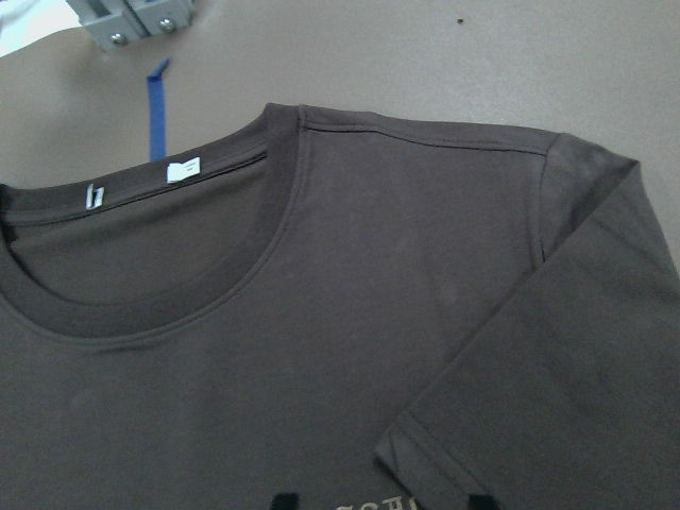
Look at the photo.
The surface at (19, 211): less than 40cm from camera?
yes
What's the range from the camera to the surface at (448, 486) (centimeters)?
That's 19.7cm.
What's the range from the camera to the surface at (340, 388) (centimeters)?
I'd estimate 22.0cm.
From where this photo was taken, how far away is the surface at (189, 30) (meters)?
About 0.316m from the camera.
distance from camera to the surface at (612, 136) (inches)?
About 9.5in.
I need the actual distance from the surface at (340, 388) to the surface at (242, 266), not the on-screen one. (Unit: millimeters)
Around 80mm.
